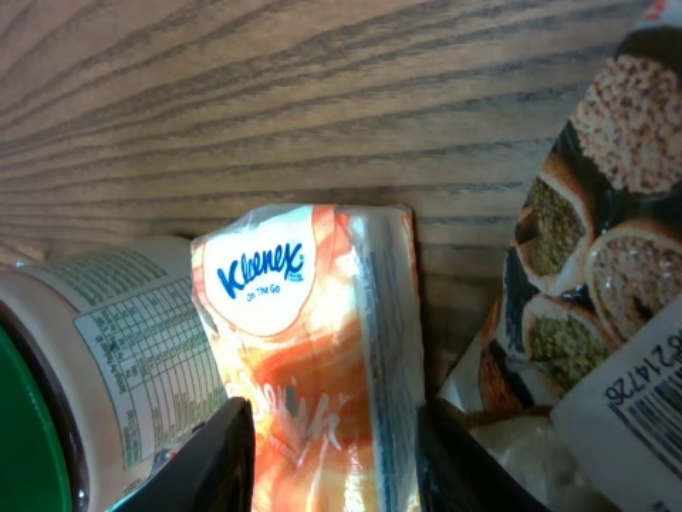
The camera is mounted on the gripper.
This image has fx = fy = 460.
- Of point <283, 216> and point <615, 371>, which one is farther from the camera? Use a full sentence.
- Between point <615, 371> and point <283, 216>, the one lying at greater depth is point <283, 216>.
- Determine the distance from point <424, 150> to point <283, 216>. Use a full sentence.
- The straight-line distance between point <424, 150> and point <283, 216> is 3.5 centimetres.
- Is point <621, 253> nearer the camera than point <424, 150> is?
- Yep.
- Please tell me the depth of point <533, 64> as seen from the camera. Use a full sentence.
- Point <533, 64> lies at roughly 8.9 centimetres from the camera.
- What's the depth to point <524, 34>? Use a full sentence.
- The camera sees point <524, 34> at a depth of 8.9 centimetres.
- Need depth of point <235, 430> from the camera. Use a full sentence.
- From where the picture was taken, point <235, 430> is about 7.7 centimetres away.
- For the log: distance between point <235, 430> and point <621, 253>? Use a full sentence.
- As the crow flies, point <235, 430> to point <621, 253> is 6.5 centimetres.
